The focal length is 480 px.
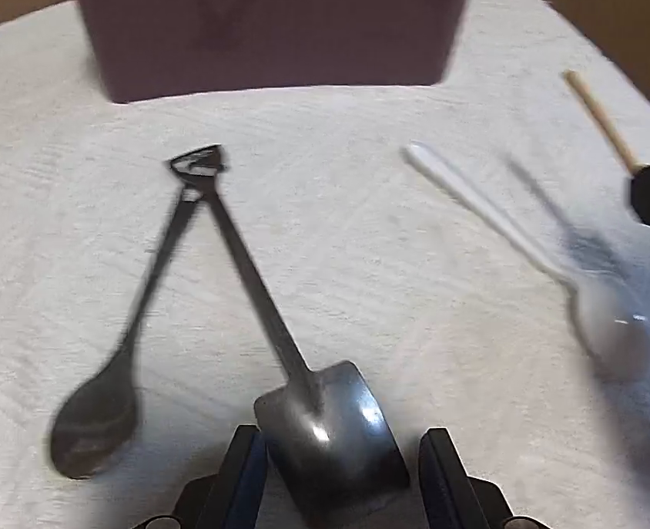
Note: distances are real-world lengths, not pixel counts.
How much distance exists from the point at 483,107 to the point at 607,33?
1.384ft

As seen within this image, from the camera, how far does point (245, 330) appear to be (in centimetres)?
14.2

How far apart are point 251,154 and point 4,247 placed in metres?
0.108

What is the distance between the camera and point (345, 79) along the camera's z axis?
217mm

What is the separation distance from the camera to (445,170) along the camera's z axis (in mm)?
184

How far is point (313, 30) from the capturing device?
19.3 cm

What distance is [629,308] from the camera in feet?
0.497

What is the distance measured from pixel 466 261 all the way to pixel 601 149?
11.7 centimetres

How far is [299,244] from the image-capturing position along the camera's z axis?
0.529 feet

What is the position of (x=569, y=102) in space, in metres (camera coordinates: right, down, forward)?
(0.134, -0.094, 0.228)

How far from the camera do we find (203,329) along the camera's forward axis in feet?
0.463

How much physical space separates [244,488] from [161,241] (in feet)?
0.320

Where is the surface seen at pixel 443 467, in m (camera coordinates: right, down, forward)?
(0.026, 0.044, 0.093)

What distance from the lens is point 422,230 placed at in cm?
16.7

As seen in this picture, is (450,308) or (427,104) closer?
(450,308)

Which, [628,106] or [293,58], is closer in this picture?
[293,58]

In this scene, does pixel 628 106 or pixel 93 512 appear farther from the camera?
pixel 628 106

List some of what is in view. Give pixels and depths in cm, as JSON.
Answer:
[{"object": "metal shovel-shaped spoon", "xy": [331, 438], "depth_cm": 11.1}, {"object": "dark metal spoon", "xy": [105, 399], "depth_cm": 12.6}, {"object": "white plastic spoon", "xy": [592, 301], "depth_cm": 15.2}]
